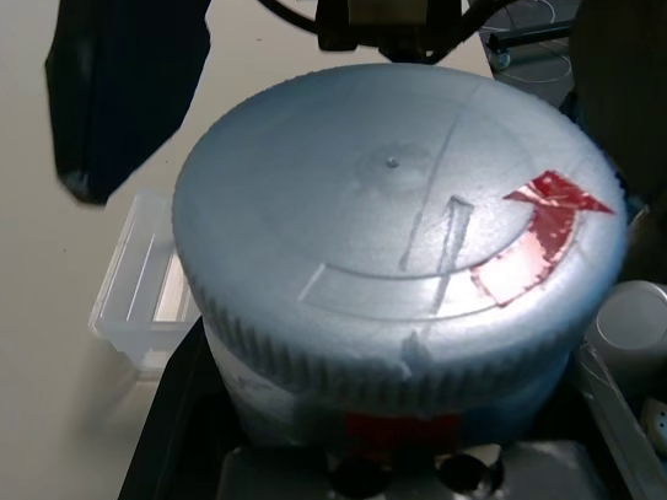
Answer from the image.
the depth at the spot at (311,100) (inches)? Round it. 3
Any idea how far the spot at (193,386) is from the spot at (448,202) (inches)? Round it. 2
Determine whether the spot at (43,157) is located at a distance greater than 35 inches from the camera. No
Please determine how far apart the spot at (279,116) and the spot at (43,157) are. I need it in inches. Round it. 14
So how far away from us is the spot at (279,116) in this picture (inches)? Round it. 3
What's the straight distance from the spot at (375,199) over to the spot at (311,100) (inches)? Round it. 1
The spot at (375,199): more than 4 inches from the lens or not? No
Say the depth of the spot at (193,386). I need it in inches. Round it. 3
